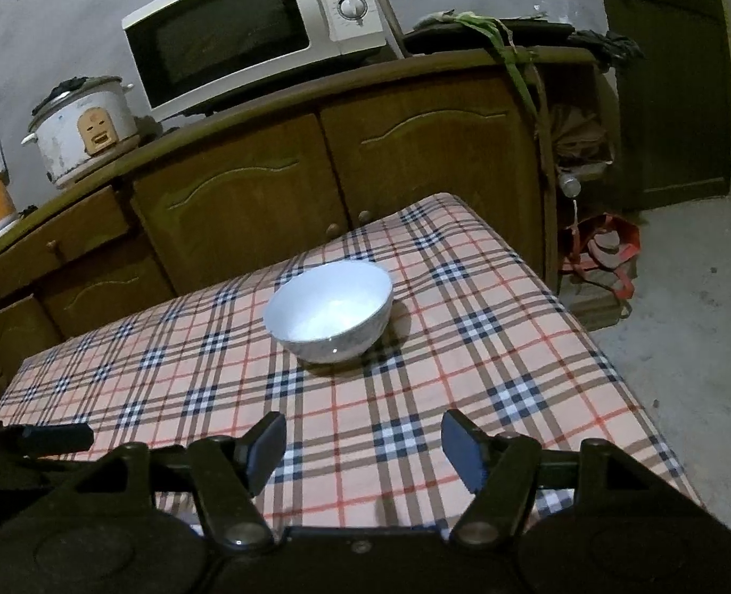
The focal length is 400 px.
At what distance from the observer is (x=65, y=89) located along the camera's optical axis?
2.141ft

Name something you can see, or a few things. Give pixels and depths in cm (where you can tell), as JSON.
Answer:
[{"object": "rice cooker", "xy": [85, 128], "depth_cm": 70.1}, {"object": "microwave", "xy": [252, 30], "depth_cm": 58.3}, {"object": "red bag", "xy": [604, 248], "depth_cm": 93.5}, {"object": "dark door", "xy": [667, 73]}, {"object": "wooden cabinet", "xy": [305, 174], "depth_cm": 66.8}, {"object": "concrete floor", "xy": [705, 350]}]

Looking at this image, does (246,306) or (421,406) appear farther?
(246,306)

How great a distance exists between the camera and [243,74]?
62.8cm

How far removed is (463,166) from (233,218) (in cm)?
42.7

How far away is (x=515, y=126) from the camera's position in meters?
0.639

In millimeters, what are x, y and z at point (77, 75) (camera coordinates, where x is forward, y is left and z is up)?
(874, 909, 732)

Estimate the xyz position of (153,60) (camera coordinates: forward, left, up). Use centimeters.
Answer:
(58.5, 40.3, 46.4)

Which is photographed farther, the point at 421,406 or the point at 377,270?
the point at 377,270

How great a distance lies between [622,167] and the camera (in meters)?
1.264

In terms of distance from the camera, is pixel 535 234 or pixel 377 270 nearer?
pixel 377 270

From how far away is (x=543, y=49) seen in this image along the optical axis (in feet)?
1.863

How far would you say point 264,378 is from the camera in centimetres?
41.0

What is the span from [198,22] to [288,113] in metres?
0.276

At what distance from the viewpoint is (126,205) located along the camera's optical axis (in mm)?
659

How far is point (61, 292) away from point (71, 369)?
335 millimetres

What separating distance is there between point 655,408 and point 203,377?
896 millimetres

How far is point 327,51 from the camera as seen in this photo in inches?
24.36
